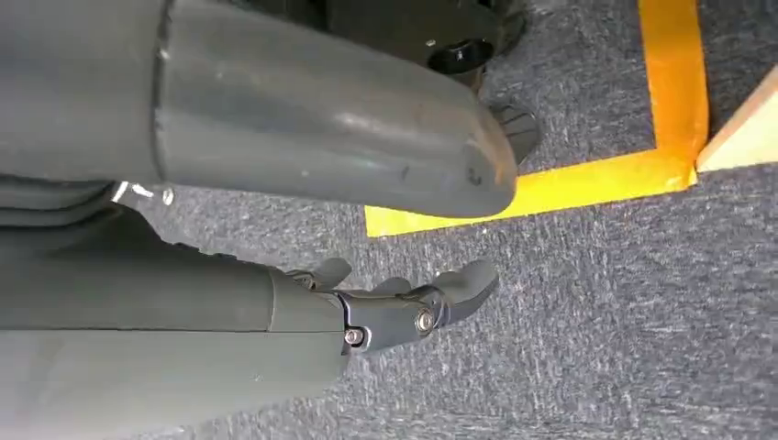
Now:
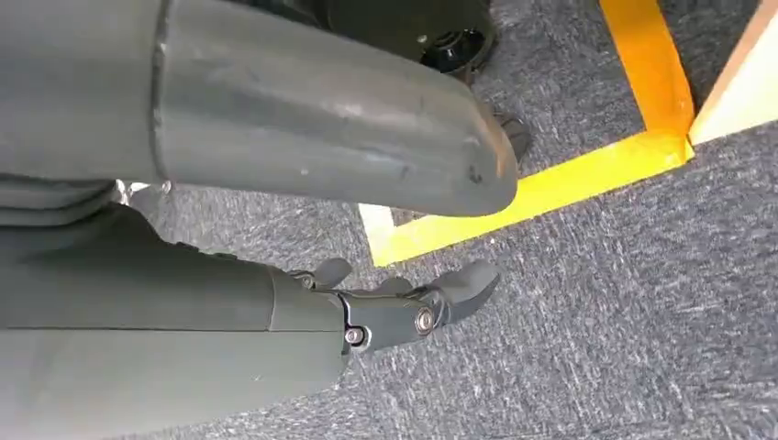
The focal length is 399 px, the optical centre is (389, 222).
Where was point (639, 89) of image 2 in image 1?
[657, 105]
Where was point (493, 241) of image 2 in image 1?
[485, 231]
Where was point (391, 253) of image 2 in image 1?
[385, 228]
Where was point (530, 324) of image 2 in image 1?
[506, 316]
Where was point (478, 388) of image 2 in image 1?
[446, 366]
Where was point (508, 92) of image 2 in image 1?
[527, 84]
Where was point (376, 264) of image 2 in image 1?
[369, 234]
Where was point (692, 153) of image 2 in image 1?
[695, 180]
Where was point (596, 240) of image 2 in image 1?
[584, 248]
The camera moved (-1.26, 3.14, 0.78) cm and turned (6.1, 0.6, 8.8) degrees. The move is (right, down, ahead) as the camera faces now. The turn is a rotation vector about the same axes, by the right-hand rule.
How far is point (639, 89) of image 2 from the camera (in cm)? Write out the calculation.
Same point in image 1: (657, 105)
Lens distortion: small
Without the rotation = (657, 105) rotated by (-6.1, -0.6, -8.8) degrees = (626, 113)
Parallax in y = 113 - 89 = 24 px
Pixels from centre = 113 - 222 = -109 px
Depth = (focal length · move down - pixels from centre · move ahead) / parallax = (399 · 3.14 - (-109) · 0.78) / 24 = (1252.86 - (-85.02)) / 24 = 1337.88 / 24 = 55.7 cm
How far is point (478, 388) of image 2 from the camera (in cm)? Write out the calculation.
Same point in image 1: (446, 366)
Lens distortion: small
Without the rotation = (446, 366) rotated by (-6.1, -0.6, -8.8) degrees = (470, 405)
Parallax in y = 405 - 388 = 17 px
Pixels from centre = 405 - 222 = 183 px
Depth = (focal length · move down - pixels from centre · move ahead) / parallax = (399 · 3.14 - 183 · 0.78) / 17 = (1252.86 - 142.74) / 17 = 1110.12 / 17 = 65.3 cm
